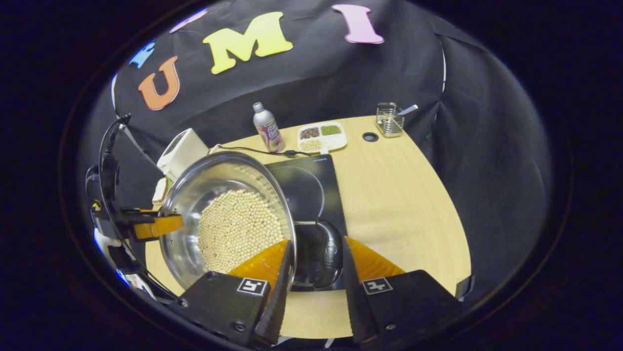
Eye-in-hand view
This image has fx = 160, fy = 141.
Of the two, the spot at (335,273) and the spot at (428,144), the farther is the spot at (428,144).
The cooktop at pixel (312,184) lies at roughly 34.3 centimeters from the camera.
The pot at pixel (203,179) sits 23.5 centimeters from the camera.
